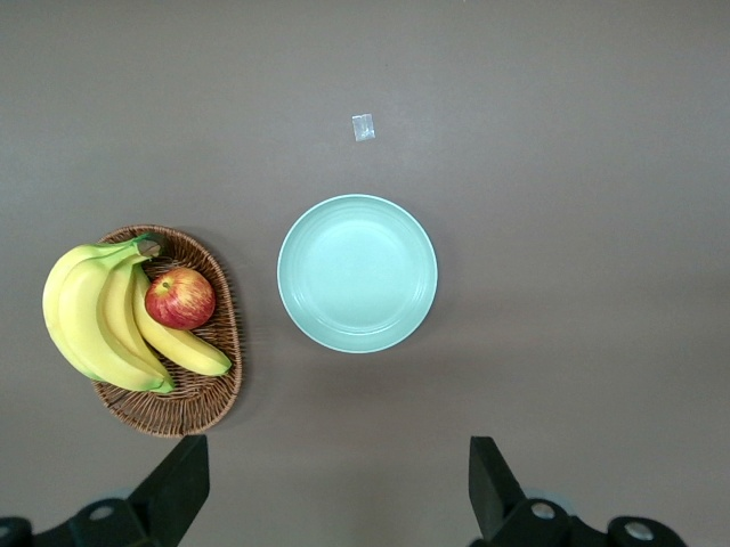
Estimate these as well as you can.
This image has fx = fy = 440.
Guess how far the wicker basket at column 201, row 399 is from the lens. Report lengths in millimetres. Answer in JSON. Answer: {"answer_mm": 595}
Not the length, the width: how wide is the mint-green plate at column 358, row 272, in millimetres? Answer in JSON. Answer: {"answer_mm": 198}
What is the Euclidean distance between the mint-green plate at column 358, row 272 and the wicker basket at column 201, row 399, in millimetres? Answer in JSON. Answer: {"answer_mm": 275}
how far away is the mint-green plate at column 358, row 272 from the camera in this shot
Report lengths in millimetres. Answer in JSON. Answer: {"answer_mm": 564}
